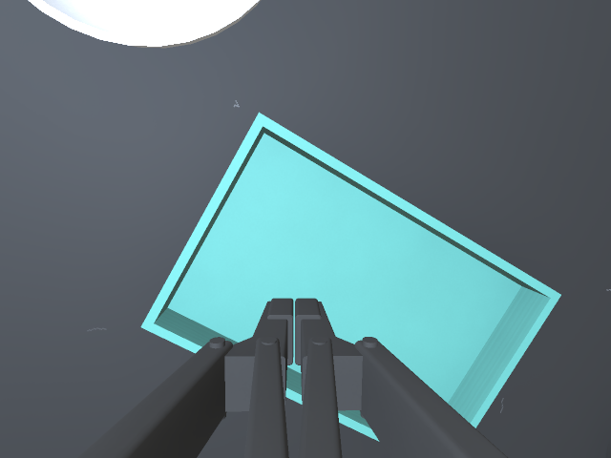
measured depth of the tray @ (350, 270) (inches) = 6.7
the tray @ (350, 270) distance from the spot at pixel (54, 285) (inches) = 5.5
the spot at pixel (585, 303) depth estimate (inches) = 7.3
the spot at pixel (340, 31) distance from the spot at pixel (413, 46) (inches) = 1.4
depth of the spot at pixel (515, 105) (inches) = 6.6
the spot at pixel (19, 282) observed depth (inches) = 6.3
